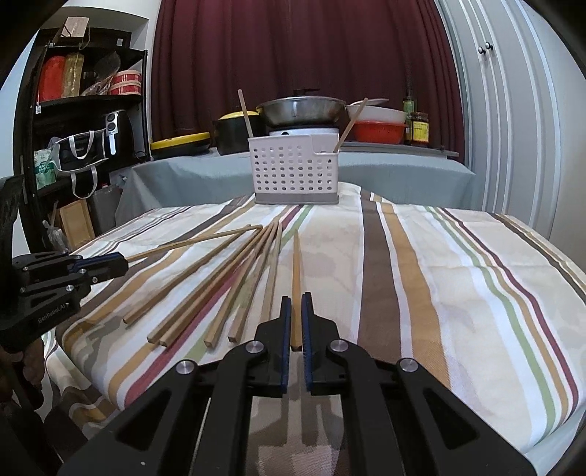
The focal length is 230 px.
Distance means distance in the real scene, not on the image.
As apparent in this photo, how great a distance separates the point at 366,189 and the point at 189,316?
1.820 feet

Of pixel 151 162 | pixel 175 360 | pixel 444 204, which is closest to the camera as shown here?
pixel 175 360

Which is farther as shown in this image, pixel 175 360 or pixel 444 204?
pixel 444 204

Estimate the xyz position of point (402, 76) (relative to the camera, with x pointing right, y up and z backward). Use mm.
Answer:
(536, 861, -782)

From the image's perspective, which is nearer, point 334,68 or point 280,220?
point 280,220

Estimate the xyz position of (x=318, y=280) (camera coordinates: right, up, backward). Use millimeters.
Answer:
(22, -31, -207)

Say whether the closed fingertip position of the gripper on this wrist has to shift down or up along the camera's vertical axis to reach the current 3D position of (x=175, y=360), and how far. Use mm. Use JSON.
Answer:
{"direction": "down", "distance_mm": 41}

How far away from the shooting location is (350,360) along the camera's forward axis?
0.06m

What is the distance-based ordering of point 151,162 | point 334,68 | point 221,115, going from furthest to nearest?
point 221,115 → point 334,68 → point 151,162

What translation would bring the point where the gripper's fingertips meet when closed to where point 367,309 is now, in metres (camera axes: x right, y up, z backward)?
(0.055, -0.012, -0.035)

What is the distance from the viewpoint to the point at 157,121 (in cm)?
104.6

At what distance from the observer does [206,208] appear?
48.6cm

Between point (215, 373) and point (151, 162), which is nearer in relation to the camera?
point (215, 373)

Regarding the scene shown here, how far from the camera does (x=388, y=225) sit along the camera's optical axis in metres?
0.33

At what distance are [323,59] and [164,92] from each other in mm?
970

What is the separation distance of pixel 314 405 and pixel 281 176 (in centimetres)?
41.5

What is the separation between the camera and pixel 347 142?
2.052 ft

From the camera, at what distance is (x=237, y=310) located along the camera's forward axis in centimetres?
17.3

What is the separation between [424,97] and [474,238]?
2.868ft

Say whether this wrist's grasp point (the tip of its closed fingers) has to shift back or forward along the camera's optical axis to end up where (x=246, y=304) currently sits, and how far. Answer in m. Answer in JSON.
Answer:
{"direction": "forward", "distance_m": 0.045}

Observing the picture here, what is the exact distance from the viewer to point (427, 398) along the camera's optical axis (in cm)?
4.6

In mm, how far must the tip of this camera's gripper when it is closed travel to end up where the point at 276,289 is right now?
70

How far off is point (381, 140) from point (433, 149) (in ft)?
0.57

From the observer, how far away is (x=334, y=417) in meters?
0.09

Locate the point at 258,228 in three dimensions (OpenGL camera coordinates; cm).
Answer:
(-5.7, 2.9, -34.2)

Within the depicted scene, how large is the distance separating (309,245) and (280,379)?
0.22m

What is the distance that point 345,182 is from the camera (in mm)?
588
